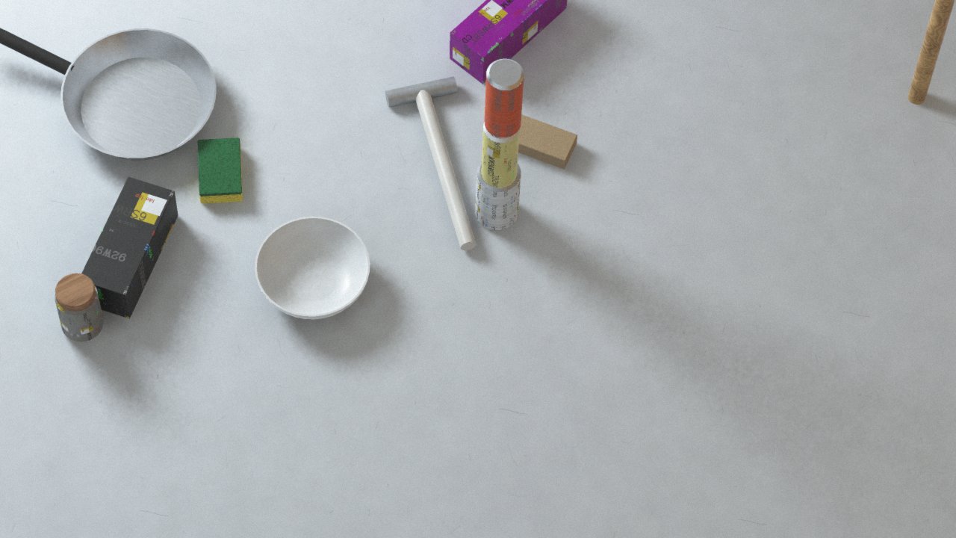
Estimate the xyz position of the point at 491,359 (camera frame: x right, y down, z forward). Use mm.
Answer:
(19, 134, 4038)

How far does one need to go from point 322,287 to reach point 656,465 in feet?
1.88

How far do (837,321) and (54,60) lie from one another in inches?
50.05

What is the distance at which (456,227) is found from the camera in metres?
4.13

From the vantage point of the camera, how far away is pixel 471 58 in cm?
424.5

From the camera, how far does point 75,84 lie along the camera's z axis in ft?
13.89

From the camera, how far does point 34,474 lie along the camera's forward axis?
393.0 centimetres

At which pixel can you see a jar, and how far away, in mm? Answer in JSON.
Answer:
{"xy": [78, 307], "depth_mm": 3947}

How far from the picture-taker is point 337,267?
4.11 metres

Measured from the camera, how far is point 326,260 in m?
4.11

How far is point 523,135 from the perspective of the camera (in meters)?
4.20

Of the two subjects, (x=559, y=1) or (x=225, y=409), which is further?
(x=559, y=1)

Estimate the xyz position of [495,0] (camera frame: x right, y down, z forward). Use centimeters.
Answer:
(2.8, -42.1, 426.8)

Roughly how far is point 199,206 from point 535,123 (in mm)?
534

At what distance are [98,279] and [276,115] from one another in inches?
16.68

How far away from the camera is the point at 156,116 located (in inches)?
166.63

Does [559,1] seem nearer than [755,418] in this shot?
No

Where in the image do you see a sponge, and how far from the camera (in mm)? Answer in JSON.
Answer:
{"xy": [219, 170], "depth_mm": 4157}
